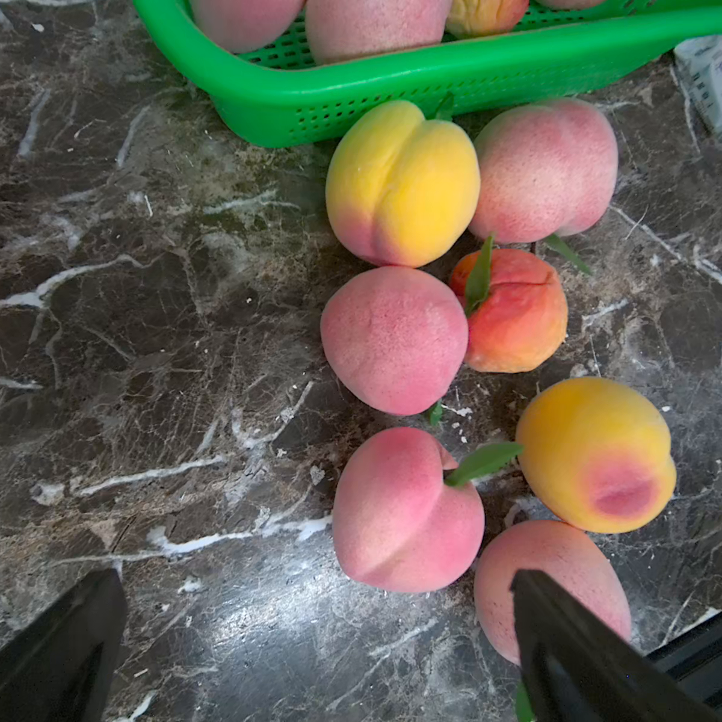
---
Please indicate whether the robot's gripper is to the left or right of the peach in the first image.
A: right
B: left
B
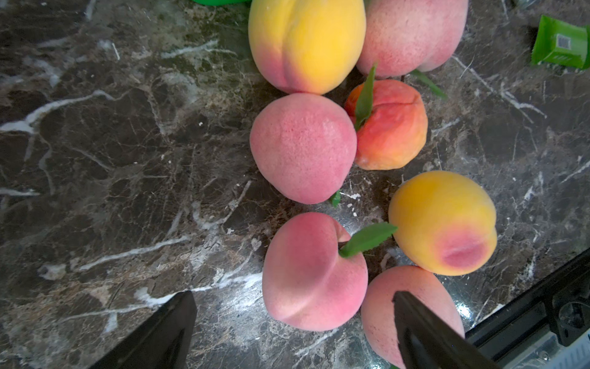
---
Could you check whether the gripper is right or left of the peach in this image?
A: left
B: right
A
